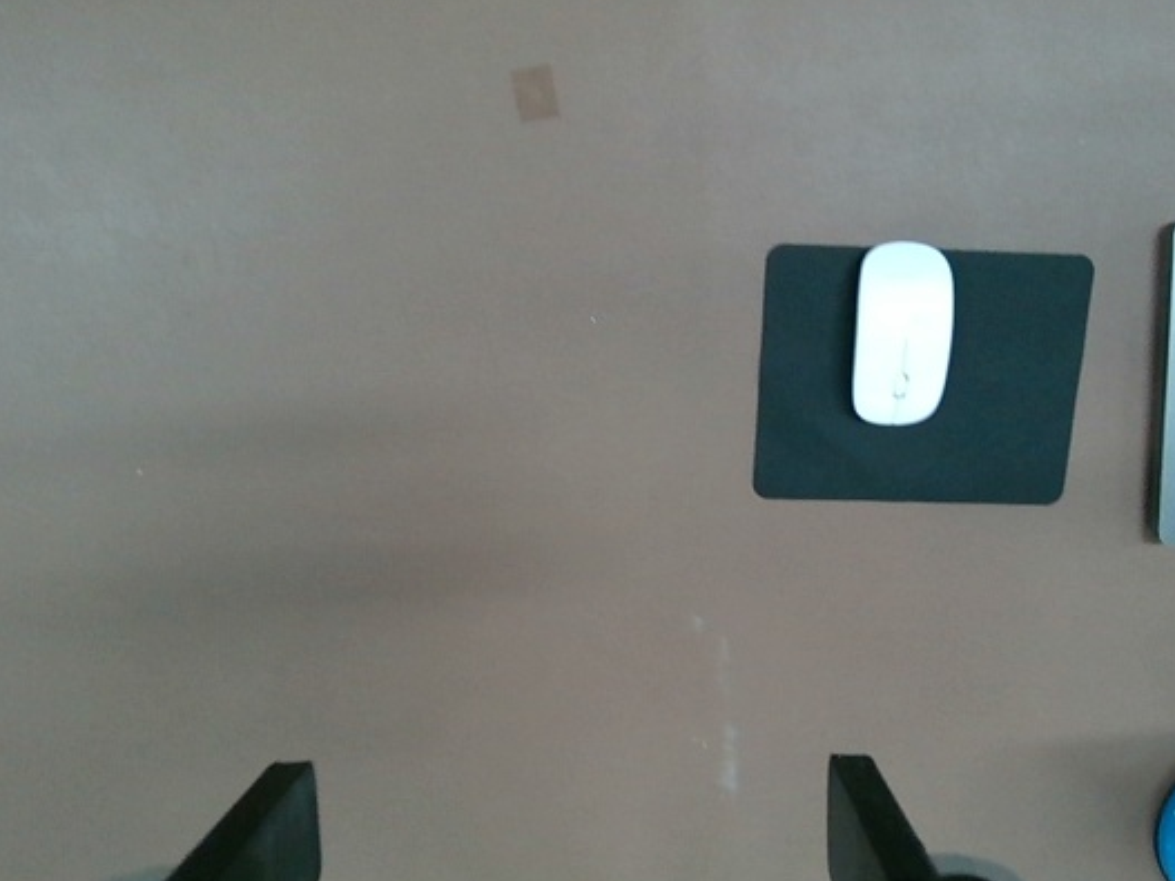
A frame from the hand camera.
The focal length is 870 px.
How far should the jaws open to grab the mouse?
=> Something like 5.8 centimetres.
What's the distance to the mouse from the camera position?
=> About 52.4 centimetres.
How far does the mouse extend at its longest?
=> 11.3 centimetres, roughly.
